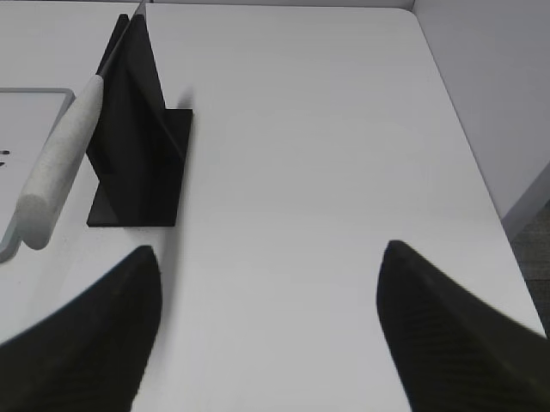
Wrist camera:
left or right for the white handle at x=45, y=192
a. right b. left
b
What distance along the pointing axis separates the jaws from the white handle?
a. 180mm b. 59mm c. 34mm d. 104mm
d
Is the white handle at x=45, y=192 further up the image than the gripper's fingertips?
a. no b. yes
b
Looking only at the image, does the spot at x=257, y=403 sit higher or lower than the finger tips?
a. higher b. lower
b
